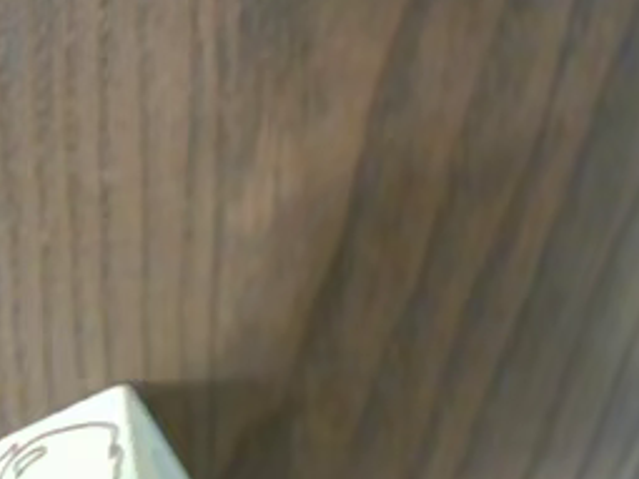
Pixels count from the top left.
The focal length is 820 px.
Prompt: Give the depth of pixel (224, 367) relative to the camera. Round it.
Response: 0.13 m

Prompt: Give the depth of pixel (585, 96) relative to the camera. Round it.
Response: 0.13 m

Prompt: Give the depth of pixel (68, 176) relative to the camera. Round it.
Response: 0.10 m

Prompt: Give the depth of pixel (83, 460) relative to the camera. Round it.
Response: 0.11 m

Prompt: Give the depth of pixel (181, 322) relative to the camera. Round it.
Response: 0.12 m

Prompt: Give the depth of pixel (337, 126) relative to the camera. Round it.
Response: 0.12 m

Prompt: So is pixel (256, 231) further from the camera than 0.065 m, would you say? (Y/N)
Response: Y

